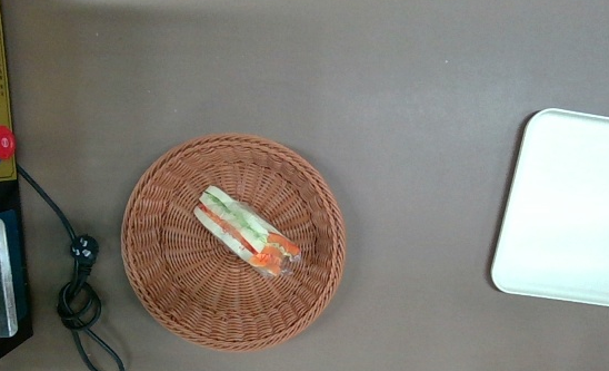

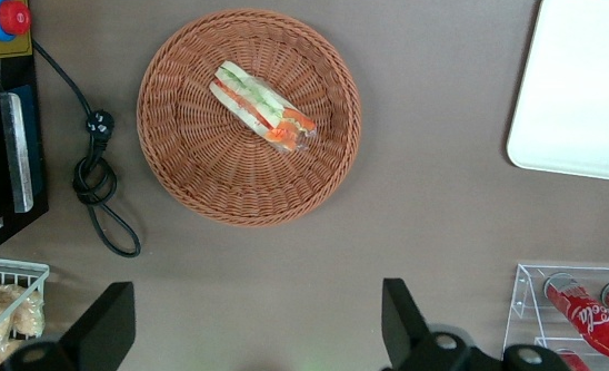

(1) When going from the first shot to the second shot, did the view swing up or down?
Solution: down
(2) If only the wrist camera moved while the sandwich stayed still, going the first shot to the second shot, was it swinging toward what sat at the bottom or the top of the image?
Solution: the bottom
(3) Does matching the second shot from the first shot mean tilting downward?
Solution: yes
